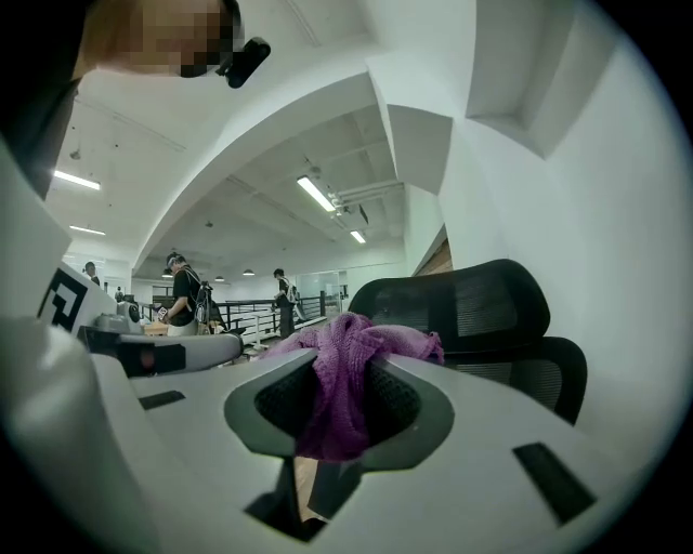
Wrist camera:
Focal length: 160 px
Operator: Tell me: the cloth at (344, 372) or the chair at (476, 315), which is nearer the camera?
Robot: the cloth
Operator: Point (353, 272) is how far from the camera? [m]
Robot: 5.32 meters
Operator: What's the distance from my viewpoint to point (264, 170)? [m]
Robot: 2.49 meters
Operator: Does point (301, 249) lie beyond 3 meters of the camera? Yes or no?
Robot: yes
Operator: What's the camera's distance to point (223, 148)? [m]
Robot: 0.90 meters
Operator: How far away does point (351, 251) sit from the point where this was shot? [m]
Robot: 5.38 meters
Operator: How far into the scene is point (363, 260), counting from the camera? [m]
Robot: 5.29 meters
Operator: What is the depth value of point (376, 239)? [m]
Robot: 5.25 meters
